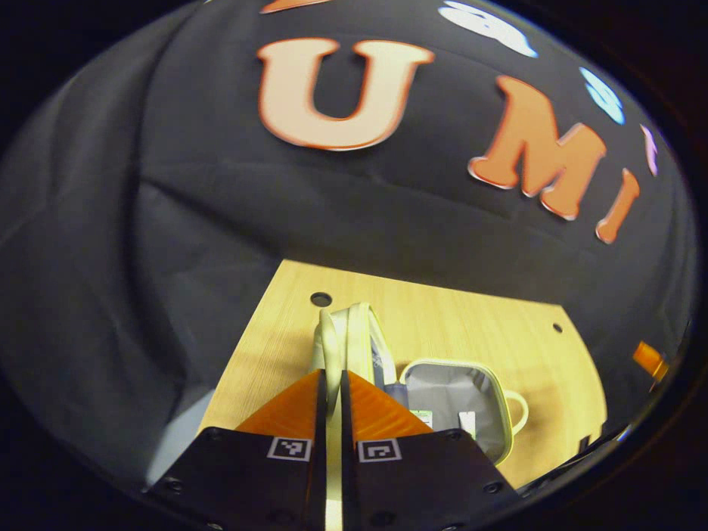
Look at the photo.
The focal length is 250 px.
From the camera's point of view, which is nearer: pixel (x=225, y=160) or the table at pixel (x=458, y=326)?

pixel (x=225, y=160)

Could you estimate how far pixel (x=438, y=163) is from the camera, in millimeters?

454 millimeters

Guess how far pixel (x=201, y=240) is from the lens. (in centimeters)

60.5 centimeters

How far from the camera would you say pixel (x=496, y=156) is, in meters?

0.411 meters

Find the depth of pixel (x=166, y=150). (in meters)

0.413 meters

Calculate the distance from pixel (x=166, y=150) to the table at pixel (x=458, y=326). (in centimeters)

93.9 centimeters

